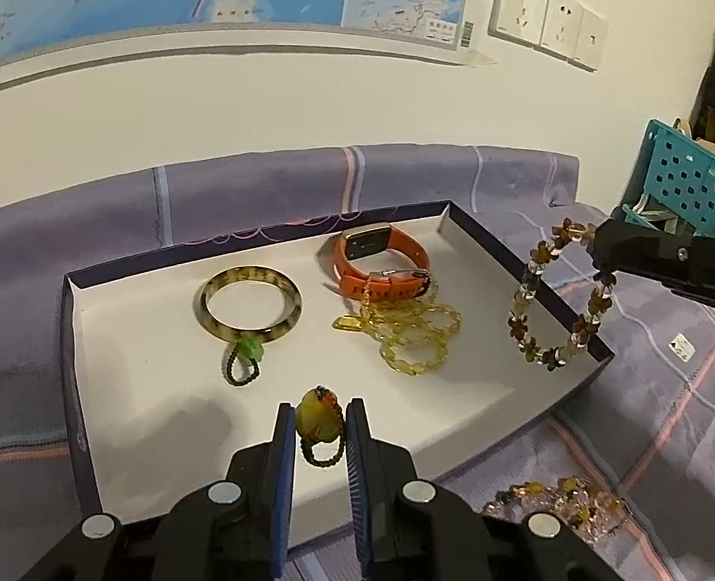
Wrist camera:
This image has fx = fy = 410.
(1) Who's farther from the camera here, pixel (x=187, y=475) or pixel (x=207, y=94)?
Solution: Pixel (x=207, y=94) is the more distant one.
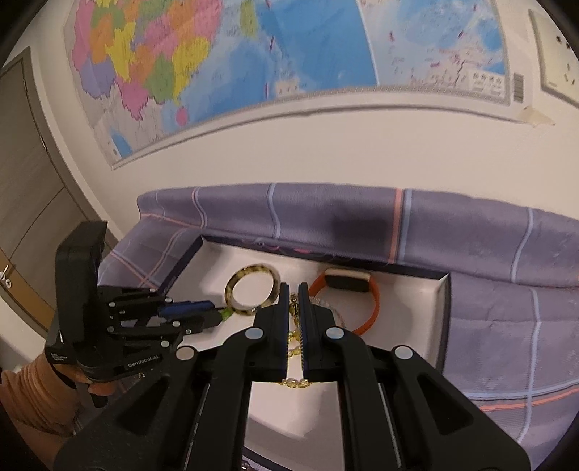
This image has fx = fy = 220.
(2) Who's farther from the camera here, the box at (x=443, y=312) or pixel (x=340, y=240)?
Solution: Pixel (x=340, y=240) is the more distant one.
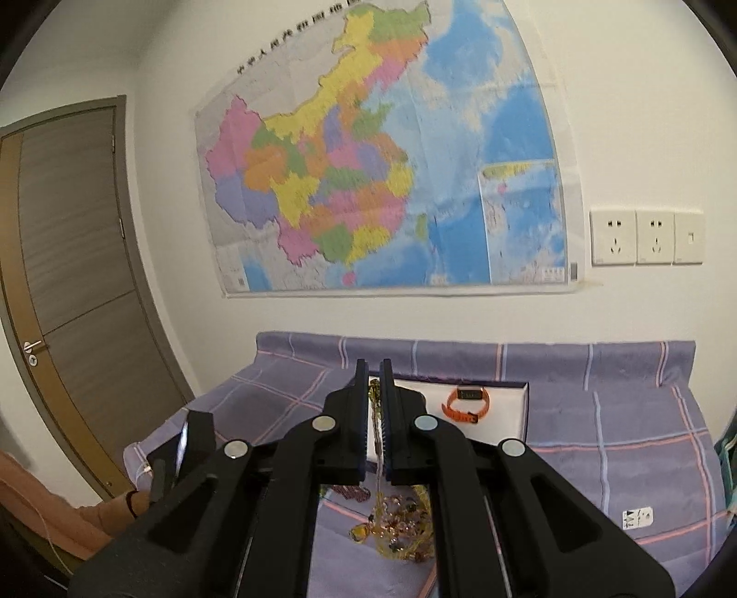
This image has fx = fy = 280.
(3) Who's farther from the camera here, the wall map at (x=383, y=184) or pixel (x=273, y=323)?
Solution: Pixel (x=273, y=323) is the more distant one.
